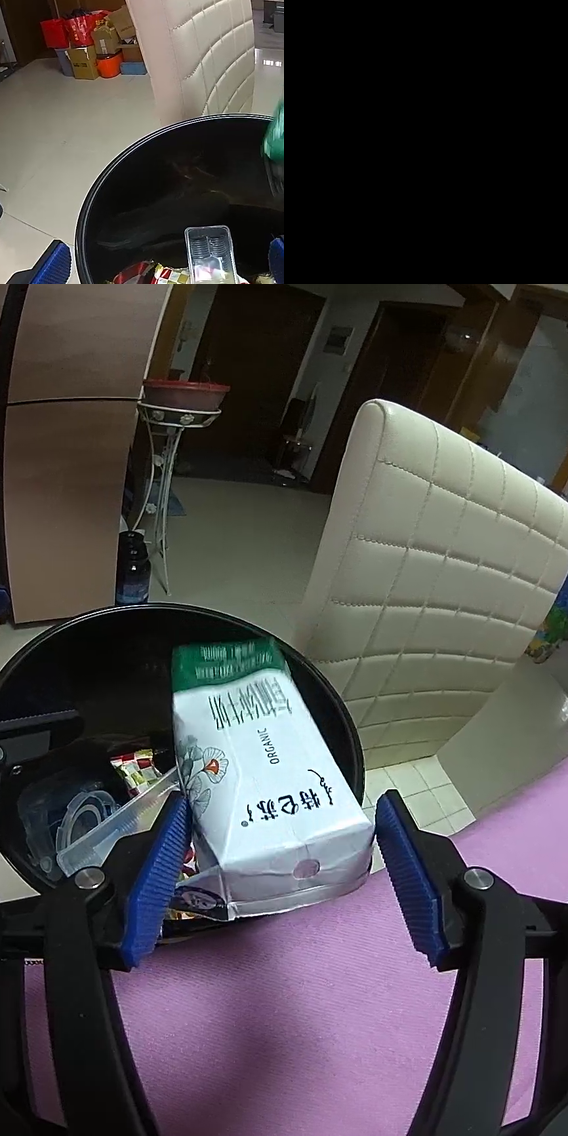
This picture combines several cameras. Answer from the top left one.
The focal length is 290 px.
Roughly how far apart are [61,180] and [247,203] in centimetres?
129.3

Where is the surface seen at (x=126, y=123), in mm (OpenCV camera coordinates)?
(-95, -118, 1786)

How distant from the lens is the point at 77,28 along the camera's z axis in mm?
2264

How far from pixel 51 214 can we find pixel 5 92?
6.434 ft

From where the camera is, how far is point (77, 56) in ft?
7.92

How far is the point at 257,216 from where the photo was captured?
0.27 metres

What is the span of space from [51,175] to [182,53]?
1.33m

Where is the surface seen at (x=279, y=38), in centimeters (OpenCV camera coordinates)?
(144.5, -114.3, 267.3)

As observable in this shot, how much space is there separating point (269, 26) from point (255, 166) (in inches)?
133.77

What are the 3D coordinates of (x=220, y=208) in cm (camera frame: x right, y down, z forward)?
(8.3, 7.0, 28.5)

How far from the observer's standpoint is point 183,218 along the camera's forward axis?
0.29m

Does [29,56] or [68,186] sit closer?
[68,186]

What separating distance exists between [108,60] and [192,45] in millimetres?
2087

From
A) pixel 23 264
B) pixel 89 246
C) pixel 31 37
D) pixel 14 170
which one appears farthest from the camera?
pixel 31 37

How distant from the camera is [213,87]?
0.43 metres

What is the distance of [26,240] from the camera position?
1152mm

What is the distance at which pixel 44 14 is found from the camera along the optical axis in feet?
10.38

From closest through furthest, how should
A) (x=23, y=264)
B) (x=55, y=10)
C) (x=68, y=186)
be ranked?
(x=23, y=264), (x=68, y=186), (x=55, y=10)

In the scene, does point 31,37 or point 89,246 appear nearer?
point 89,246

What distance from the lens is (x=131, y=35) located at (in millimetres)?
2192

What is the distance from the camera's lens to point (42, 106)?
2.23 metres

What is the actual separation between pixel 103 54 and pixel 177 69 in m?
2.15
